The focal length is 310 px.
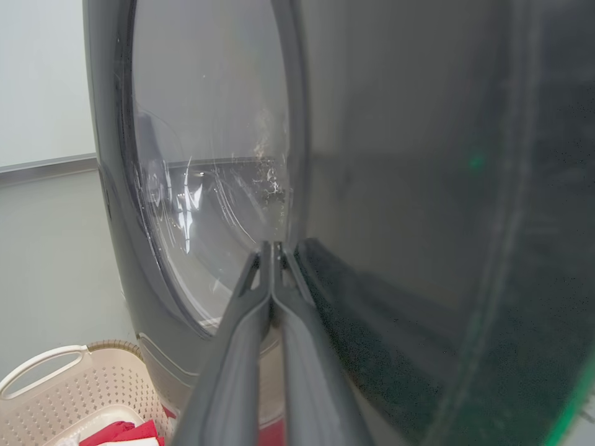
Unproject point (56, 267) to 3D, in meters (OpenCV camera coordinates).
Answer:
(-0.535, 0.101, 0.609)

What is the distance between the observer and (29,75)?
27.96 inches

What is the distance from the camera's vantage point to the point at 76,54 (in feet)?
2.526

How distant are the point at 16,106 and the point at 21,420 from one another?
2.668 feet

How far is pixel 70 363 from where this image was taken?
35.9 cm

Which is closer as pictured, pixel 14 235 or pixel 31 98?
pixel 14 235

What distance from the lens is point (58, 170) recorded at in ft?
3.009

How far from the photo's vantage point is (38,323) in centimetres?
49.8

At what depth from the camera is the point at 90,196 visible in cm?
85.4

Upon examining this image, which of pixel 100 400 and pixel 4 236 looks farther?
pixel 4 236

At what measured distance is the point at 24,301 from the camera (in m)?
0.522

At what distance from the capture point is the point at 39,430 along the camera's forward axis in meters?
0.351

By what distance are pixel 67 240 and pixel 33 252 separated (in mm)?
78

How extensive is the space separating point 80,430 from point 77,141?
2.803 ft

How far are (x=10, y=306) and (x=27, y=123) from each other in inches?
22.04

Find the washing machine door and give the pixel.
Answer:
(421, 217)

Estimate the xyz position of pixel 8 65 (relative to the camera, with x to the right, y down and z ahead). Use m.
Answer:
(-0.737, -0.407, 0.667)

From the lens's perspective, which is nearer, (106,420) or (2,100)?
(106,420)
